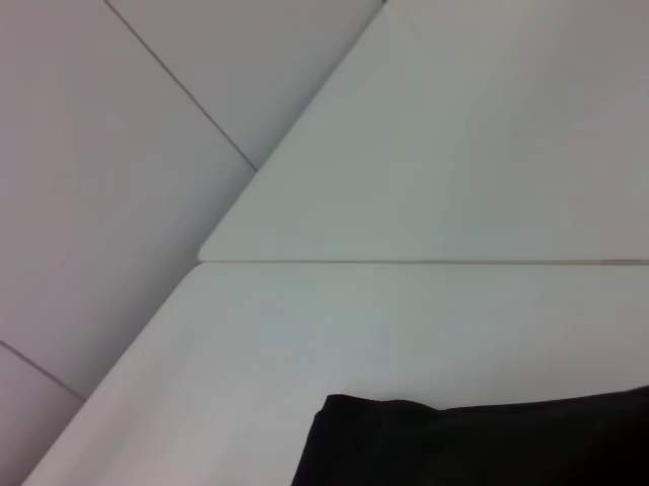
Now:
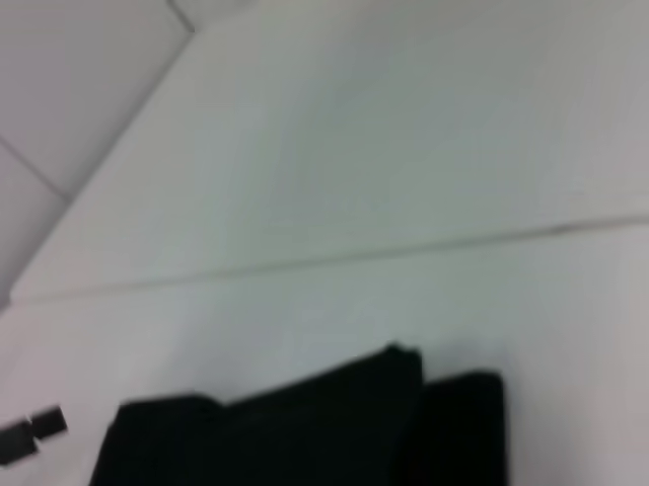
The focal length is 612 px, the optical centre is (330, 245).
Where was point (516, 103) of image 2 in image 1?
out of view
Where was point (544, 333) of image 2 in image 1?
out of view
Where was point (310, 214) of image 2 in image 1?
[540, 224]
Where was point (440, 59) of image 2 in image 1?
out of view
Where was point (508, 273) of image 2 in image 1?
out of view
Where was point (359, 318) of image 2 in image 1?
[617, 357]
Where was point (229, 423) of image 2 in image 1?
[456, 453]
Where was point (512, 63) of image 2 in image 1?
out of view
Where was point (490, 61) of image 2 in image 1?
out of view
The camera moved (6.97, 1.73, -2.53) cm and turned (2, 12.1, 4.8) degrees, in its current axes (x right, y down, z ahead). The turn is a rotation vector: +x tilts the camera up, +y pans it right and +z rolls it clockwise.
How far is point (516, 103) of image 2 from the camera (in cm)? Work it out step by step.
In image 1: out of view, so can't triangulate
Estimated depth ≈ 44.1 cm
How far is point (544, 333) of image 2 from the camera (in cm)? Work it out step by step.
In image 1: out of view, so can't triangulate
Estimated depth ≈ 31.0 cm
